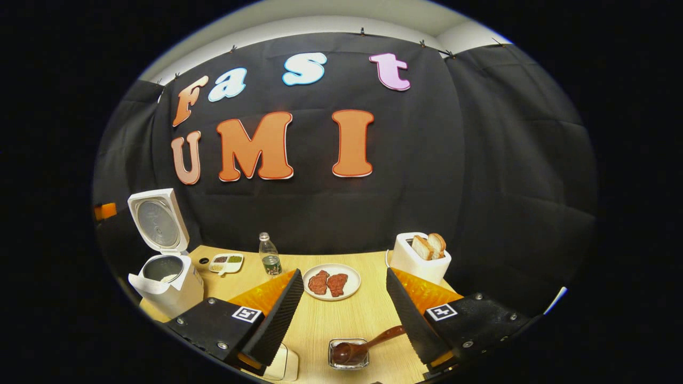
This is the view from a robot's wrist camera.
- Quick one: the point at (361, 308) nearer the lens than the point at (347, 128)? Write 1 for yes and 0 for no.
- 1
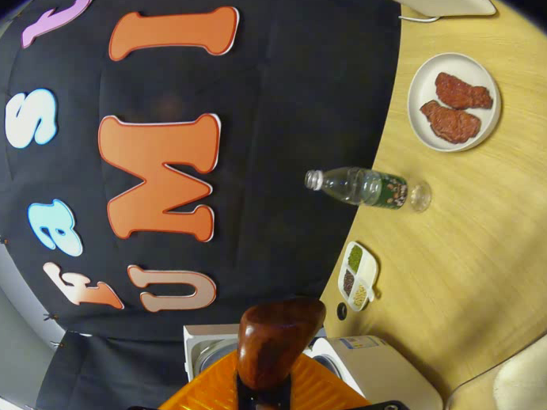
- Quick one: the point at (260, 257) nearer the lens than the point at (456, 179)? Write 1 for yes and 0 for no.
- 0
